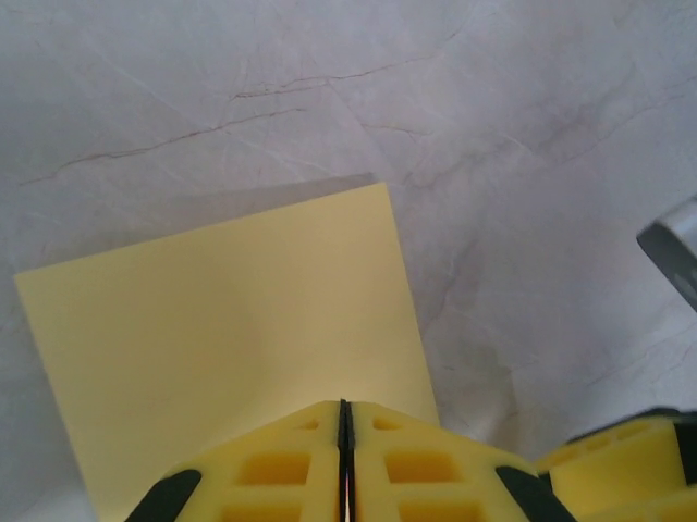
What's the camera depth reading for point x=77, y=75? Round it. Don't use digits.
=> Ten centimetres
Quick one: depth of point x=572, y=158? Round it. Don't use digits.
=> Eighteen centimetres
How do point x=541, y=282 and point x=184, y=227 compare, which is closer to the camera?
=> Point x=184, y=227
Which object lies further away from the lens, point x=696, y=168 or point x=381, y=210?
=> Point x=696, y=168
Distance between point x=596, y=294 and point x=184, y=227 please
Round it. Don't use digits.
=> Eighteen centimetres
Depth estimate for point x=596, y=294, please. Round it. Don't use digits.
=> Nineteen centimetres
